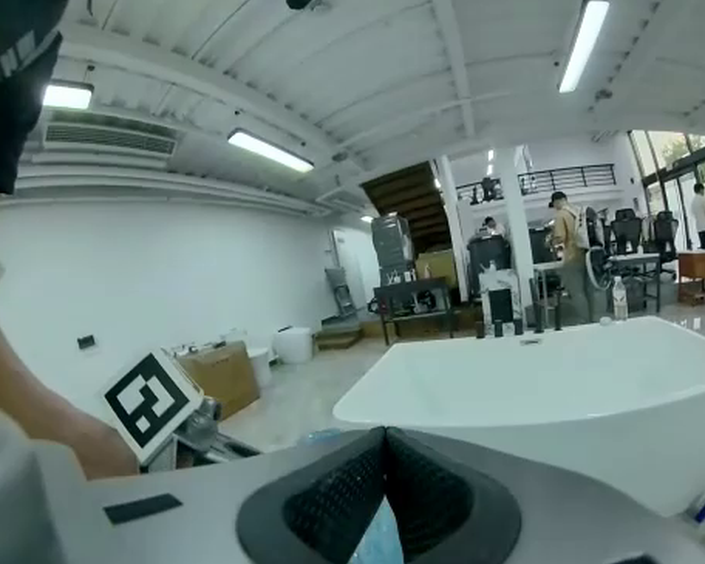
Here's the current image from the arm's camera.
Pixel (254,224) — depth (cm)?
about 375.7 cm
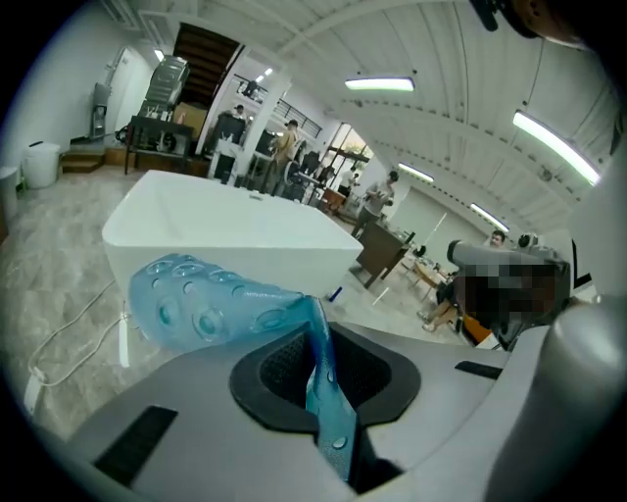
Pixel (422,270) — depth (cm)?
about 262.5 cm
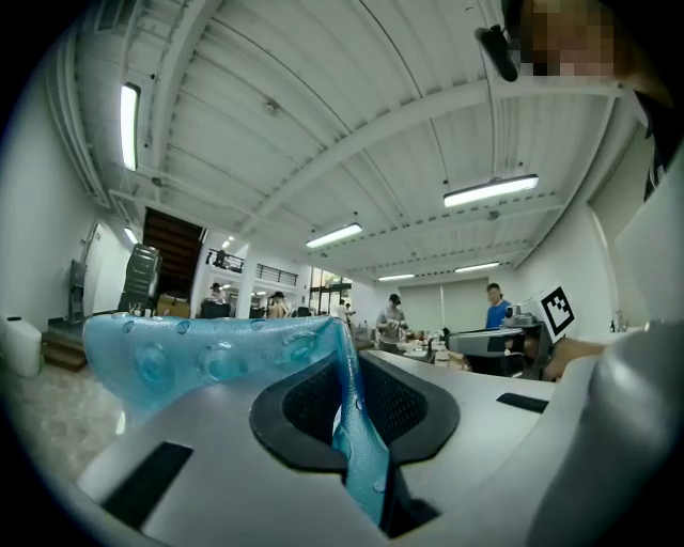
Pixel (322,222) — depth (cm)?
about 286.8 cm
